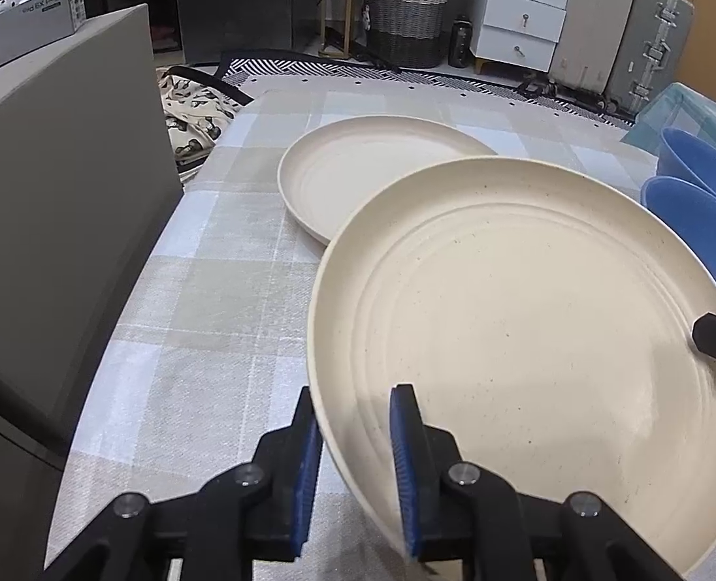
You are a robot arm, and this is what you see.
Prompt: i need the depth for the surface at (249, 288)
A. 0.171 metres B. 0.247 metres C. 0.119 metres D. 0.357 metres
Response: B. 0.247 metres

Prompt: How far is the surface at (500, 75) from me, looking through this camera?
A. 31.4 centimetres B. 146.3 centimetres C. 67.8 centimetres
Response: B. 146.3 centimetres

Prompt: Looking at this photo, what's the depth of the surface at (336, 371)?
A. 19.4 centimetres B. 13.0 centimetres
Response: B. 13.0 centimetres

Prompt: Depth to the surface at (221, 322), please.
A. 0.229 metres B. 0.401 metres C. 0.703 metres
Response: A. 0.229 metres

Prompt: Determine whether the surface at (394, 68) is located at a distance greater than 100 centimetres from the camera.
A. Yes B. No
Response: A. Yes

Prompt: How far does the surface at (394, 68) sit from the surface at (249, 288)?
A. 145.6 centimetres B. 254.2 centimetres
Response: A. 145.6 centimetres

